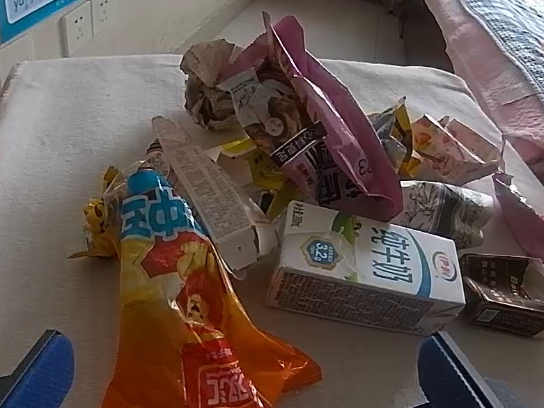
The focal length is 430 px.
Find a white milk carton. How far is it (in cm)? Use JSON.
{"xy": [366, 272], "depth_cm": 22.2}
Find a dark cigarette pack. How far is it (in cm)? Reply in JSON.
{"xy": [505, 296], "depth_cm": 24.4}
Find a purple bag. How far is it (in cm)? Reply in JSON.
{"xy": [331, 119], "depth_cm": 24.8}
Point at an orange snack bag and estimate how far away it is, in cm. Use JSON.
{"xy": [184, 321], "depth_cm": 18.3}
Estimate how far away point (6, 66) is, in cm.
56.2
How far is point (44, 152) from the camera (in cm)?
30.2
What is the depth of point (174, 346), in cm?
18.2
